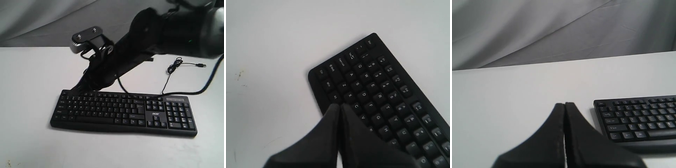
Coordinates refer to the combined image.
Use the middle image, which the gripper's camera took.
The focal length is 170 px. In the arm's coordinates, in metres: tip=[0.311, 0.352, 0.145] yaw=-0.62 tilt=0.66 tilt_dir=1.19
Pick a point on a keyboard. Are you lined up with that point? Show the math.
Keyboard: pixel (383, 94)
Spot straight below the gripper: (354, 126)
Offset right in the image ≈ 0.046 m
Offset up in the image ≈ 0.046 m
Image right, in the arm's axes = (cos(yaw), sin(yaw)) = (cos(-0.62), sin(-0.62)) = (0.814, -0.581)
Image up, in the arm's axes = (-sin(yaw), cos(yaw)) = (0.581, 0.814)
Move = offset right * image right + offset up * image up = 0.046 * (0.814, -0.581) + 0.046 * (0.581, 0.814) = (0.064, 0.011) m
New position = tip + move = (0.311, 0.352) + (0.064, 0.011) = (0.375, 0.363) m
Length of the move = sqrt(0.064^2 + 0.011^2) = 0.065 m
Lined up (within 0.02 m)? 0.065 >= 0.02, so no
